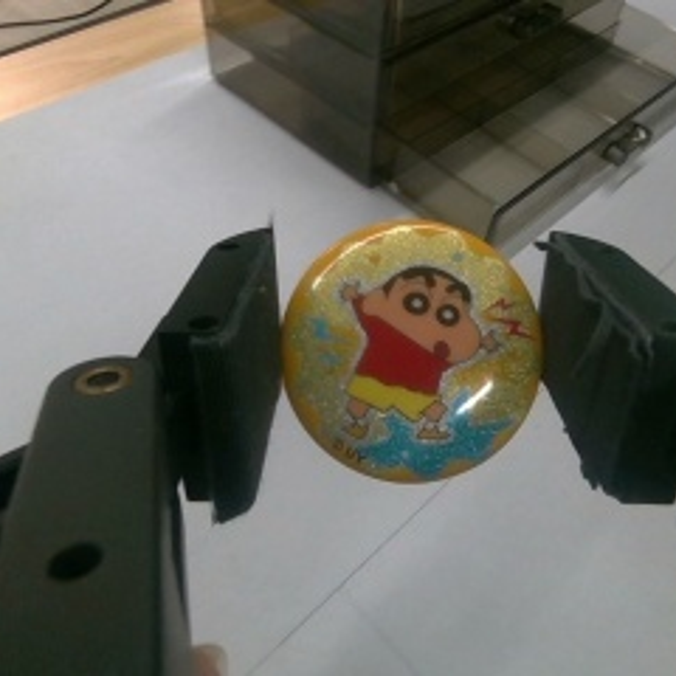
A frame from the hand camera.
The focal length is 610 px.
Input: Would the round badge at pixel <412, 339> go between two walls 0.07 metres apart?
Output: yes
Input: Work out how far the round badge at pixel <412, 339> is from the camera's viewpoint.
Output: Maybe 94 millimetres.
